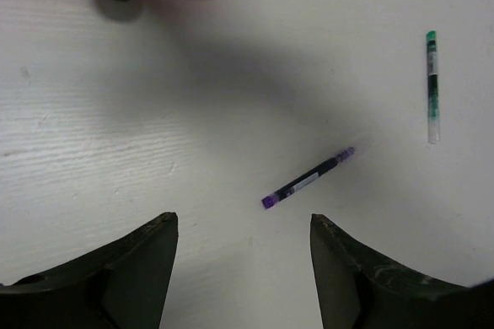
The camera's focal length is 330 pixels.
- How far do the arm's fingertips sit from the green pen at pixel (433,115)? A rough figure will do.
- The straight-line distance between the gripper tips and the green pen is 0.34 m.
